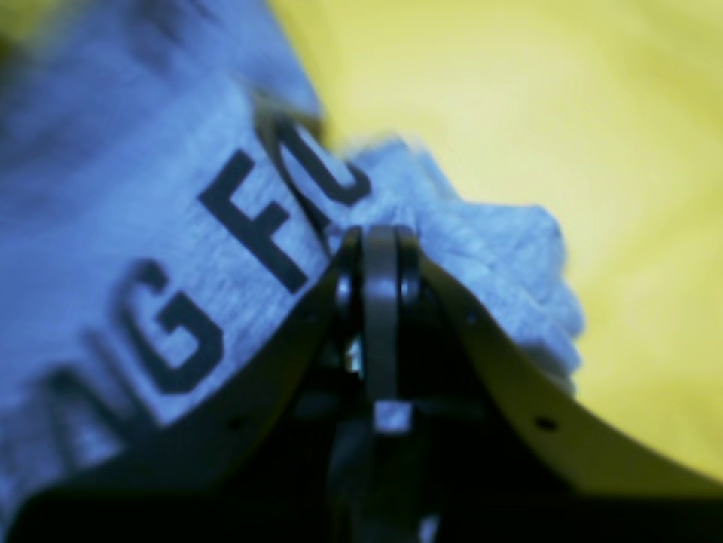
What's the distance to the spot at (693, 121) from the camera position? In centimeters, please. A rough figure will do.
16

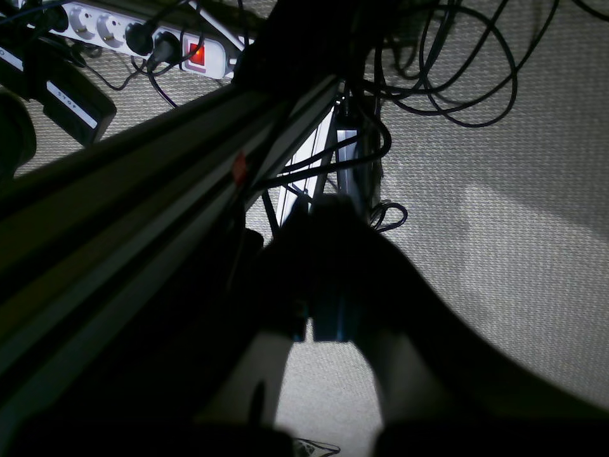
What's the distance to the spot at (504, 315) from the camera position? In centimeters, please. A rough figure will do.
70

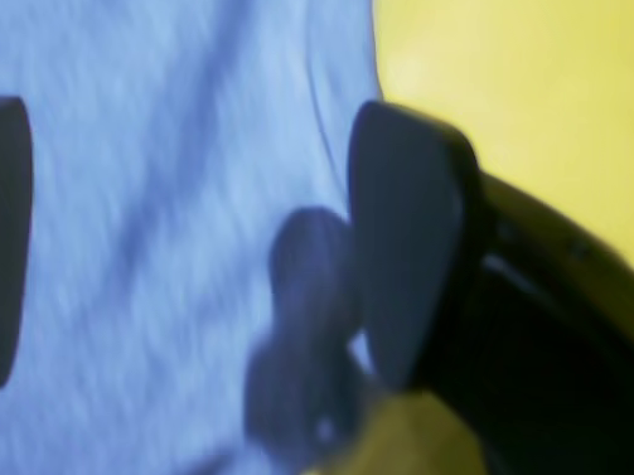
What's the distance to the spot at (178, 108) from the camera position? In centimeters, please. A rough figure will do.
21

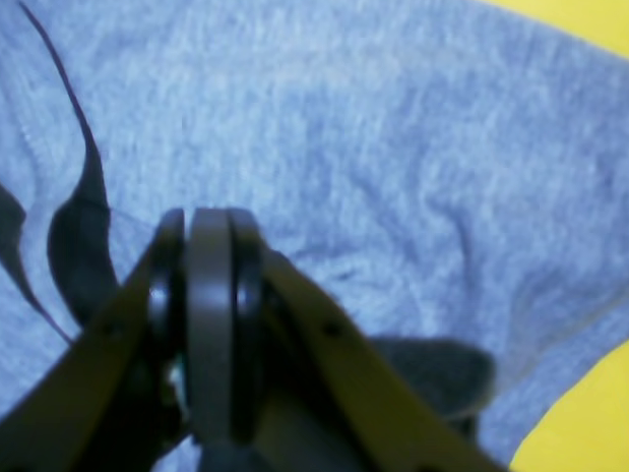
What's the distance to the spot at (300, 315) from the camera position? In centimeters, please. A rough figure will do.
9

